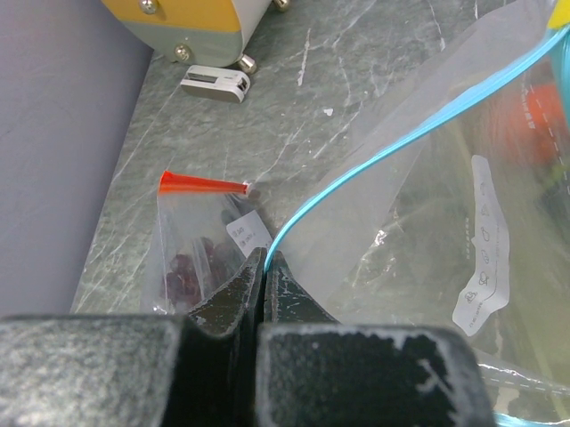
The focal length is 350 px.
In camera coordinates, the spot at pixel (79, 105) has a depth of 50.8 centimeters.
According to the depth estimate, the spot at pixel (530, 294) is 30.5 centimeters from the camera.
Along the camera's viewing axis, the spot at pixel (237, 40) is 43.9 centimeters out.
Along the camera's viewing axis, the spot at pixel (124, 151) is 53.9 centimeters out.
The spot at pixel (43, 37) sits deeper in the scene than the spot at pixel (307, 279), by 8.7 centimeters.
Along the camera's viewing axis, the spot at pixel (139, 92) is 61.9 centimeters out.
